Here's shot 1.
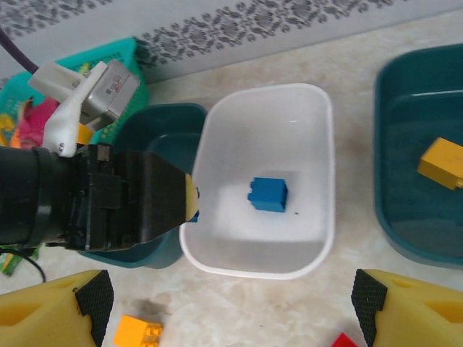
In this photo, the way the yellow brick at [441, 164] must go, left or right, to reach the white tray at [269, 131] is left.
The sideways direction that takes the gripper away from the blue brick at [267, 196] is left.
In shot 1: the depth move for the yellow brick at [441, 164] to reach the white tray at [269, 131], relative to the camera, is farther
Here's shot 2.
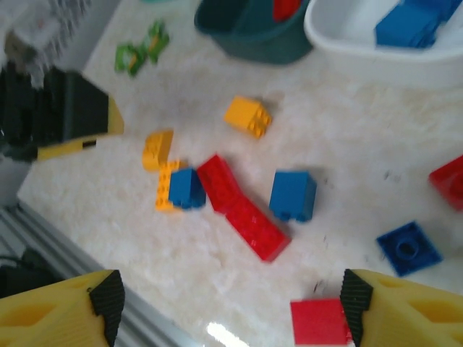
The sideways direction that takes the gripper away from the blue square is left.
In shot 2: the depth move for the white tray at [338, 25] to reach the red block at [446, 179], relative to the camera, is closer
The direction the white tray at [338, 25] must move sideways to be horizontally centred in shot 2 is left.
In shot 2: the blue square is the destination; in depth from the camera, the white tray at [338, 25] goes closer
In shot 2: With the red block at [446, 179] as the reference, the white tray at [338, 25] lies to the left in the picture.
